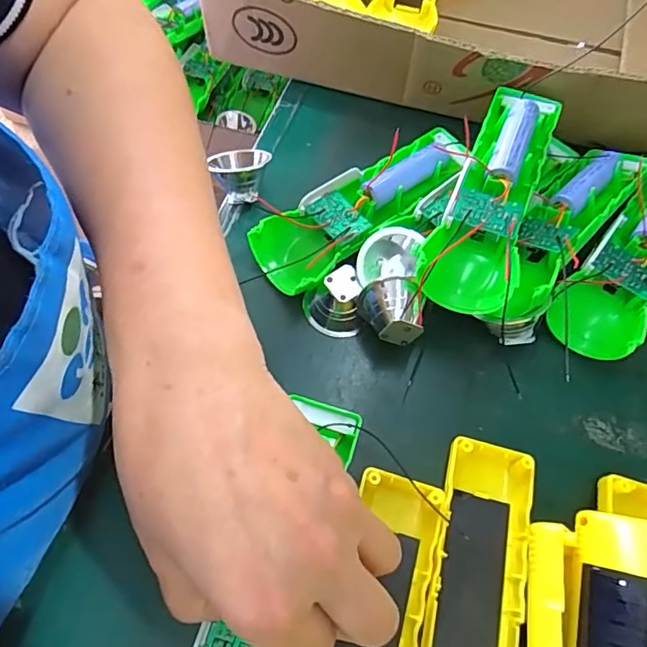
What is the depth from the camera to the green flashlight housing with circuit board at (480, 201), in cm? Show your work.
Opposite edges: (511, 88), (456, 313)
Physical size across the view ≈ 13.4 cm
Size in pixels = √((511 - 456)² + (313 - 88)²) = 232 px
Focal length ≈ 500 px
Distance from the camera = focal length · physical size / size in pixels = 500 · 13.4 / 232 = 28.9 cm
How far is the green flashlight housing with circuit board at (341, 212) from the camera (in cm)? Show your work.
Opposite edges: (257, 265), (464, 145)
Physical size across the view ≈ 15.4 cm
Size in pixels = √((464 - 257)² + (265 - 145)²) = 239 px
Distance from the camera = focal length · physical size / size in pixels = 500 · 15.4 / 239 = 32.2 cm
